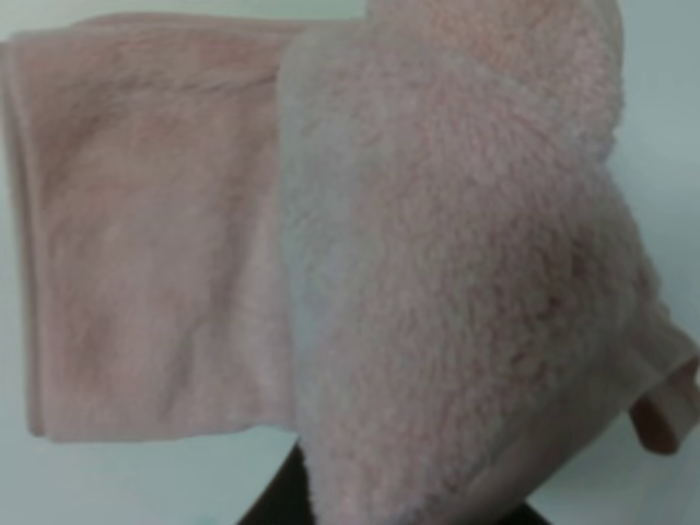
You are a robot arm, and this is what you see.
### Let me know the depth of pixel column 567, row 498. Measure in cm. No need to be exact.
35

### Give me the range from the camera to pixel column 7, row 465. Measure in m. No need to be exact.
0.29

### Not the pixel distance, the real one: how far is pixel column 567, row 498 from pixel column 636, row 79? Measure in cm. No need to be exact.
21

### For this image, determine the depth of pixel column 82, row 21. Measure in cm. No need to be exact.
25

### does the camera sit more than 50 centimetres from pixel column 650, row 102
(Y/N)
N

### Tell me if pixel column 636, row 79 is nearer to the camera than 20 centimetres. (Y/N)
N

